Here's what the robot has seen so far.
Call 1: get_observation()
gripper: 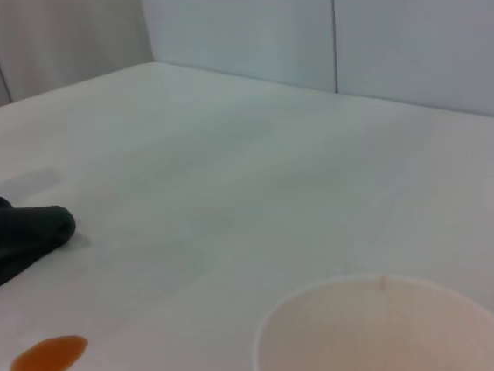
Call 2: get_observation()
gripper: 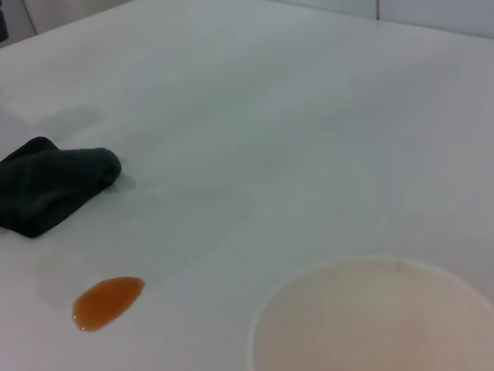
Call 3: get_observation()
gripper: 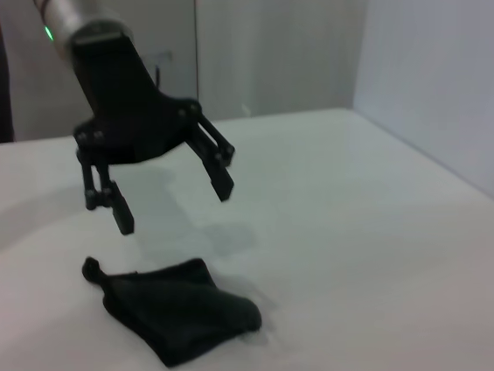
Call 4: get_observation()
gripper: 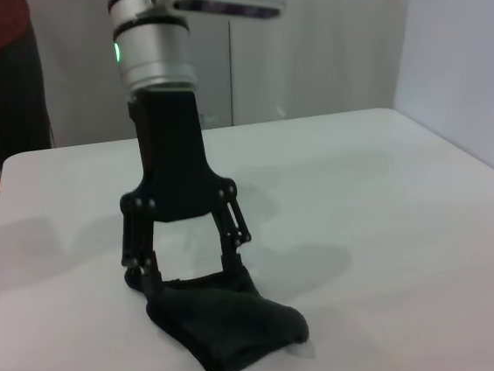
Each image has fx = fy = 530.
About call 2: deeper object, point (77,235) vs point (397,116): Point (397,116)
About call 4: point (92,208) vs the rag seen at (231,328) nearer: The rag seen at (231,328)
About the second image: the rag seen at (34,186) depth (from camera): 37.1 cm
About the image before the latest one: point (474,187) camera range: 66.5 cm
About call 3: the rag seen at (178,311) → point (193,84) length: 152.6 cm
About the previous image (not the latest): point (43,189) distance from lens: 61.1 cm
